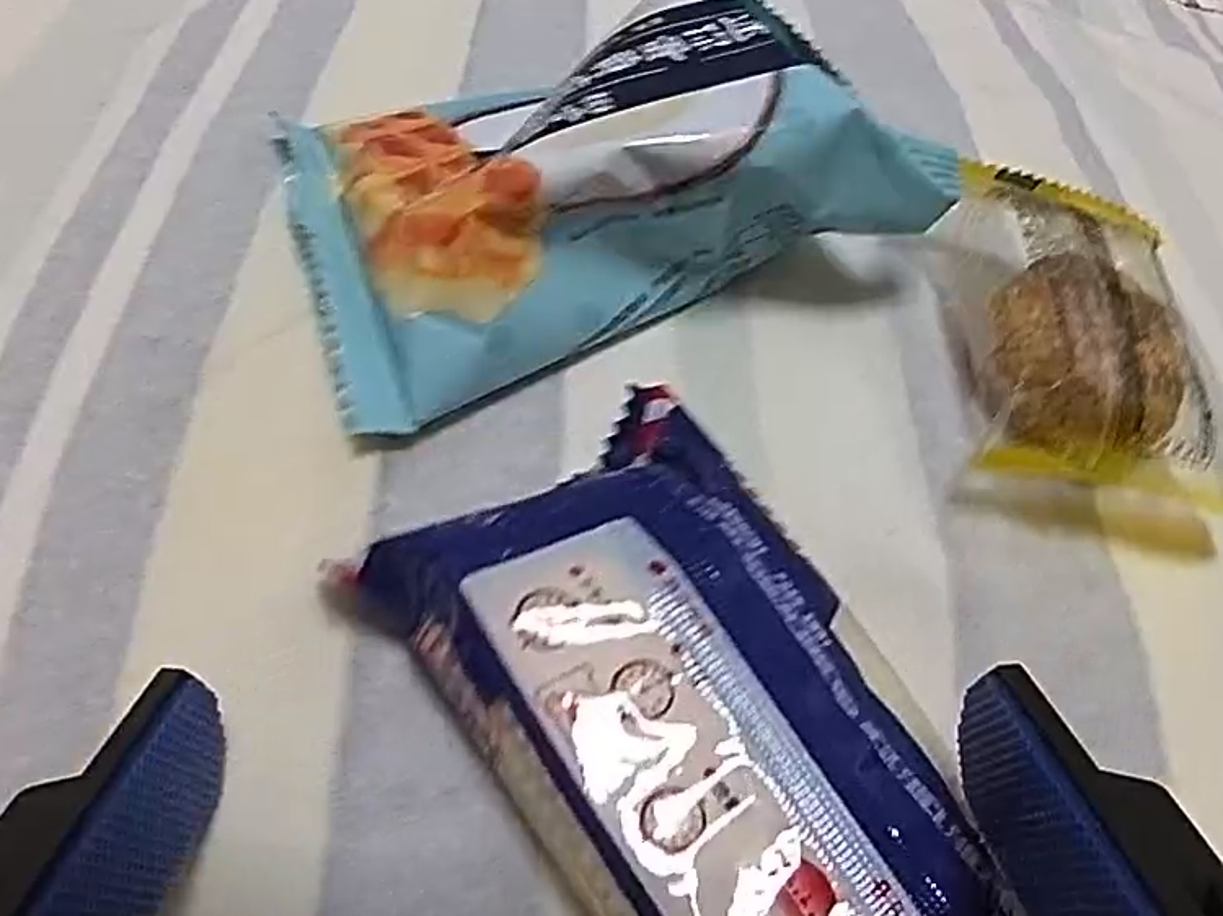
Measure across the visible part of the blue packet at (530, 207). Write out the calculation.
True size ≈ 9.2 cm
Edges: (313, 291), (846, 87)
Apparent size = √((846 − 313)² + (291 − 87)²) = 571 px
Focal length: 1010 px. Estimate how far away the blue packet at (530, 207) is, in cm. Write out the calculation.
Depth = focal length × true size / apparent size = 1010 × 9.2 / 571 = 16.3 cm
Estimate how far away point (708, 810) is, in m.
0.103
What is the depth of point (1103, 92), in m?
0.254
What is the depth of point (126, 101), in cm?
19.5
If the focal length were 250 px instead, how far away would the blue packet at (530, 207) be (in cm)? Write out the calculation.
Depth = focal length × true size / apparent size = 250 × 9.2 / 571 = 4.0 cm
